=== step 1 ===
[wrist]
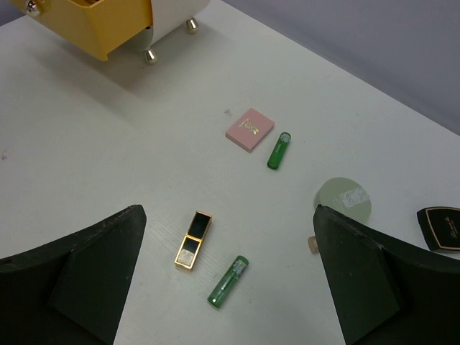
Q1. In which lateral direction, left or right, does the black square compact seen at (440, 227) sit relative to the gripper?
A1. right

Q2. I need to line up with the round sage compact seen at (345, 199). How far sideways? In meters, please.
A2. right: 0.166

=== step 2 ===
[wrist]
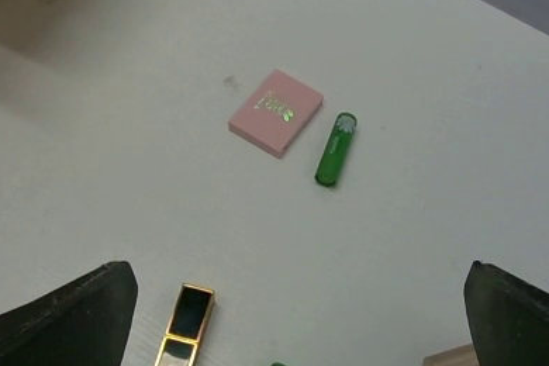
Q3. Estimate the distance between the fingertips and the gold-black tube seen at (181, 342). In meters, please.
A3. 0.233

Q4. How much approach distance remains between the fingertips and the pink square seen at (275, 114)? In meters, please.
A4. 0.279

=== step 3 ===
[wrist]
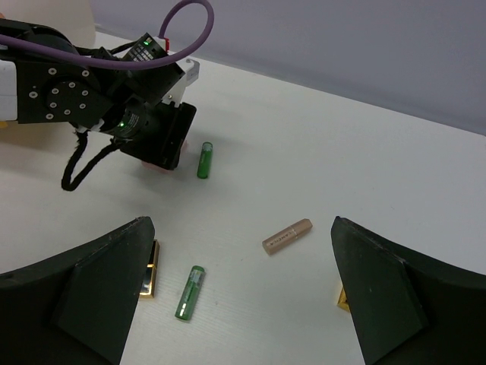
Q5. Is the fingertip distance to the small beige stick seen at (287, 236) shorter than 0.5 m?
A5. yep

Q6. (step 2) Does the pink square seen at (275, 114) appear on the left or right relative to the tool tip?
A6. left

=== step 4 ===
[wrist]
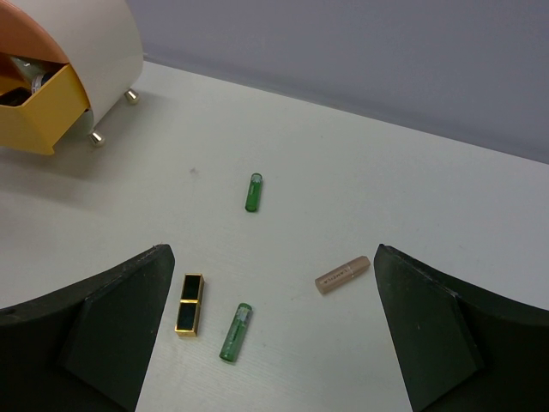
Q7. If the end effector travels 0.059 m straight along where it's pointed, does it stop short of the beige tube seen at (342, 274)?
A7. yep

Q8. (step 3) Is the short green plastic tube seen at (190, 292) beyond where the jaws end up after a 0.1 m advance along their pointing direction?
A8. nope

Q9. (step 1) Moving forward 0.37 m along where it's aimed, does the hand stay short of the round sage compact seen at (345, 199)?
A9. nope

